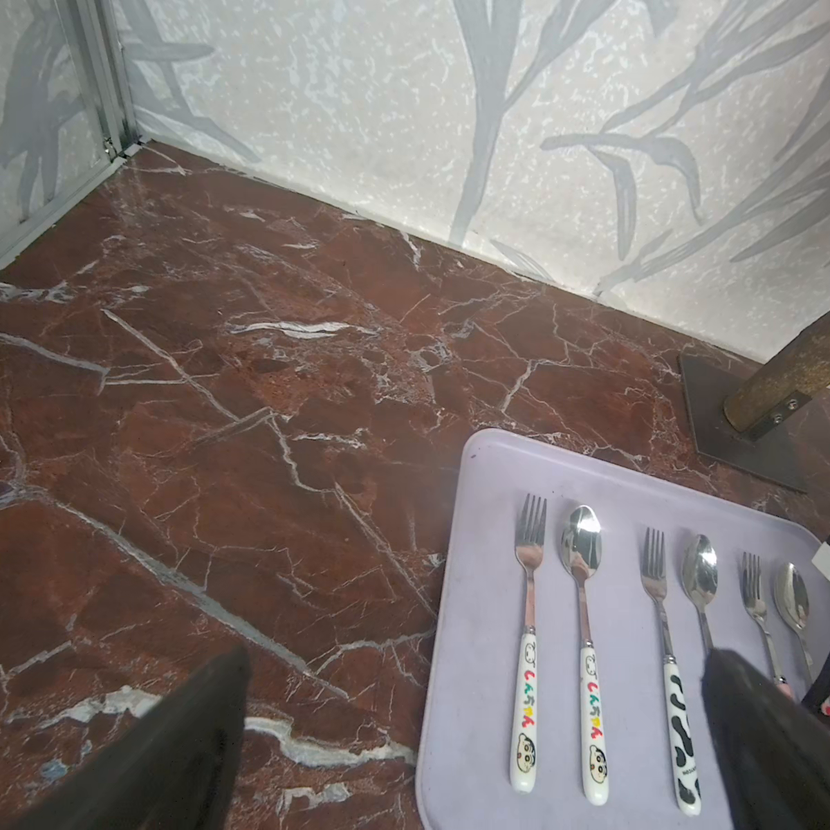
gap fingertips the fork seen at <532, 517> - 29.0 centimetres
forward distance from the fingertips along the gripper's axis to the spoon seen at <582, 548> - 21.8 centimetres
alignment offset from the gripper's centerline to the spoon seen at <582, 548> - Right 8.7 centimetres and down 16.6 centimetres
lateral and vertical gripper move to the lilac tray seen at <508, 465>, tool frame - Right 3.2 centimetres and down 13.3 centimetres
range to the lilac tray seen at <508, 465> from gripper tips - 31.2 centimetres
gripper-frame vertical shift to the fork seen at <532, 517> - Down 15.5 centimetres
